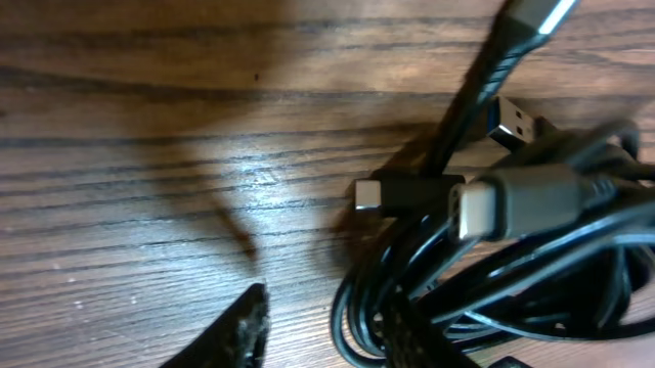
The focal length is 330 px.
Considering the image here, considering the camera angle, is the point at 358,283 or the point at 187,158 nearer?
the point at 187,158

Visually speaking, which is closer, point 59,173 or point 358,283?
point 59,173

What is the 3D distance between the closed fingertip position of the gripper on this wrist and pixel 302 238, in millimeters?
19

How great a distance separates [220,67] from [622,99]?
121 mm

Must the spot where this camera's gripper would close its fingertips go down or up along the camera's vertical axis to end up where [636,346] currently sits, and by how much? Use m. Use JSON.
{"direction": "down", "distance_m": 0.107}

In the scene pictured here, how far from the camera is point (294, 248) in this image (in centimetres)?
10.1

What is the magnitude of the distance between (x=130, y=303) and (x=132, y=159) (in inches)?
1.89

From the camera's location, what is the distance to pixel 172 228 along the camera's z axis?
0.084m

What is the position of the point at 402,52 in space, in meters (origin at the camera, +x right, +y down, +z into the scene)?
(0.017, -0.030, 0.074)

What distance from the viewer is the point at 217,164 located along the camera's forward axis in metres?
0.077

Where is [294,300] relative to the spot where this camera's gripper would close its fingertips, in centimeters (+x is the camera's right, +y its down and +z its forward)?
(-1.1, 0.6, 2.0)

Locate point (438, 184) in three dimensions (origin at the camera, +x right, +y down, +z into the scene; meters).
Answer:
(0.030, 0.000, 0.092)

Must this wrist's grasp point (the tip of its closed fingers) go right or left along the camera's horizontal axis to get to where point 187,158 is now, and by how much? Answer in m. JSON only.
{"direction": "left", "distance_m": 0.030}

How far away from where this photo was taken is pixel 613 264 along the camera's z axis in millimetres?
98

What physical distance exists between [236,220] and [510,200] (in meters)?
0.065

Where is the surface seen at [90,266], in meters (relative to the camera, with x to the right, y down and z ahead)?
(-0.060, 0.021, 0.083)

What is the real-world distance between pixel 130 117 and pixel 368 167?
0.186ft

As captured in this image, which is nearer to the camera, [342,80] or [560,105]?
[342,80]

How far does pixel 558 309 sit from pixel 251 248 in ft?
0.339

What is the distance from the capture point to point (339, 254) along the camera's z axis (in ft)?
0.353

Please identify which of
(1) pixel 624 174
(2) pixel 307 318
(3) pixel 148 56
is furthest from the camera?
(2) pixel 307 318

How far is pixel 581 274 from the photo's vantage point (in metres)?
0.105

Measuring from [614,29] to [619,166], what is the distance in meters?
0.036

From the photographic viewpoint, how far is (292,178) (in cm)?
8.5

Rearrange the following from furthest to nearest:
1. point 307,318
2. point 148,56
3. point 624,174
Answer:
point 307,318 → point 624,174 → point 148,56

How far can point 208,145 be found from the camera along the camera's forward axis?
74 mm

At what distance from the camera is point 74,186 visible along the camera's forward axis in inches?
2.77
